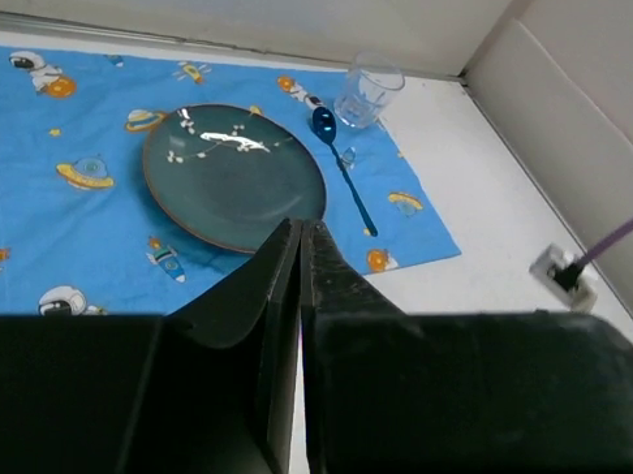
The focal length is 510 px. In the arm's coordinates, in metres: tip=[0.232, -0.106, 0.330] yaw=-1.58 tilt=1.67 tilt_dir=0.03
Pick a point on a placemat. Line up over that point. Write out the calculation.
Placemat: pixel (69, 236)
Spot straight below the gripper: below the picture
Offset right in the picture ≈ -0.100 m
Offset up in the picture ≈ 0.194 m
Picture right, in the arm's axes = (cos(yaw), sin(yaw)) = (cos(-1.58), sin(-1.58)) = (-0.009, -1.000)
Picture up, in the arm's axes = (-sin(yaw), cos(yaw)) = (1.000, -0.009)
Move = offset right × picture right + offset up × picture up = -0.100 × (-0.009, -1.000) + 0.194 × (1.000, -0.009) = (0.195, 0.098) m
Goal = tip + move = (0.232, -0.106) + (0.195, 0.098) = (0.427, -0.008) m
Distance to move = √(0.195² + 0.098²) = 0.218 m
Lined up before the move (within 0.02 m)? 0.218 ≥ 0.02, so no
